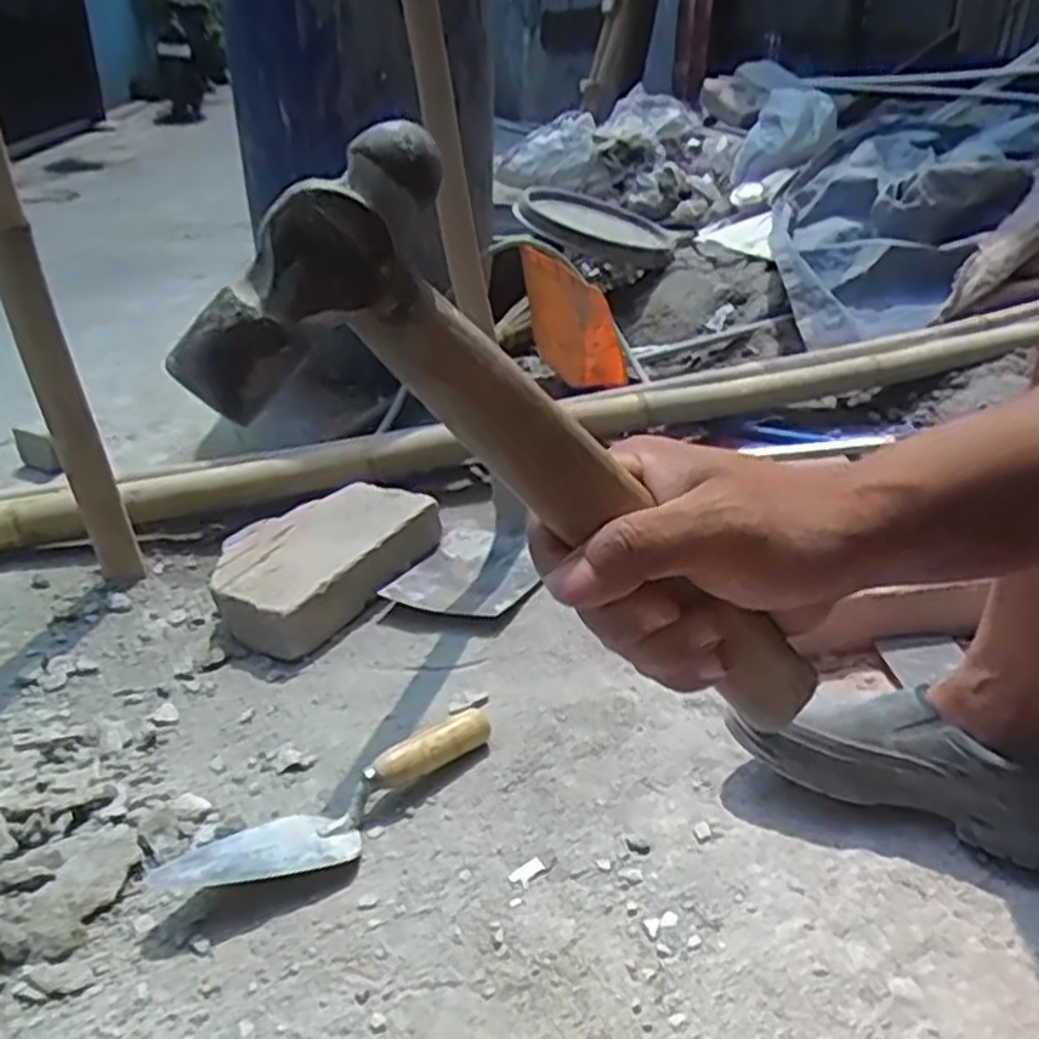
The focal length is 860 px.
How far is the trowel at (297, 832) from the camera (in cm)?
72.4
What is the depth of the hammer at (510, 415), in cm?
28.0
